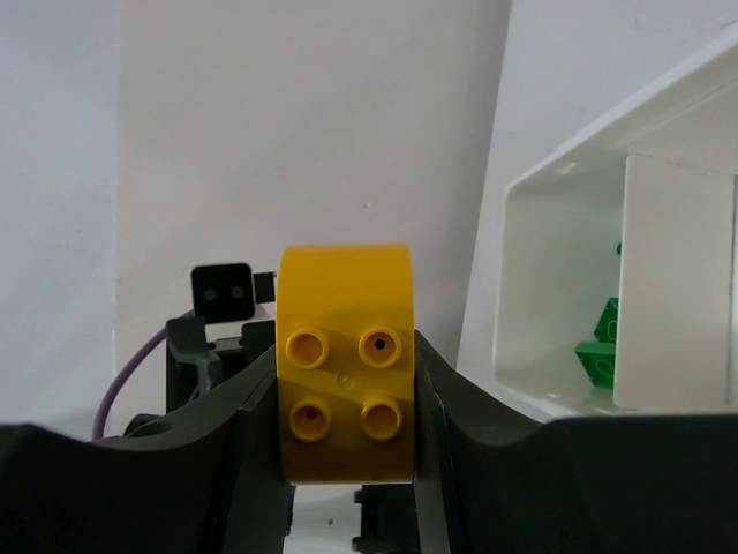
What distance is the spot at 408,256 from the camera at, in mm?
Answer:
Looks like 108 millimetres.
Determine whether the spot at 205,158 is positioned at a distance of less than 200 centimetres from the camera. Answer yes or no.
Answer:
yes
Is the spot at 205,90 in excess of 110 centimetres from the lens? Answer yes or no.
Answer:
no
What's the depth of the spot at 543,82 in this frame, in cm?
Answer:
It's roughly 49.0 centimetres from the lens.
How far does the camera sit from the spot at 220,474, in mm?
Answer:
65 millimetres from the camera.
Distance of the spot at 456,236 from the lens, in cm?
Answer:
75.1 centimetres from the camera.
